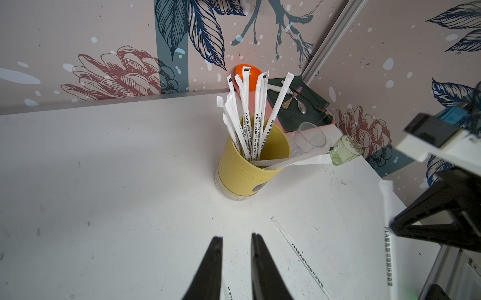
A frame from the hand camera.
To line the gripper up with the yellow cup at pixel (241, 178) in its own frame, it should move 1 cm right and 10 cm down.
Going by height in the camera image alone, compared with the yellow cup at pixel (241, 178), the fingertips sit lower.
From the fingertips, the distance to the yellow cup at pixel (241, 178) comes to 21 cm.
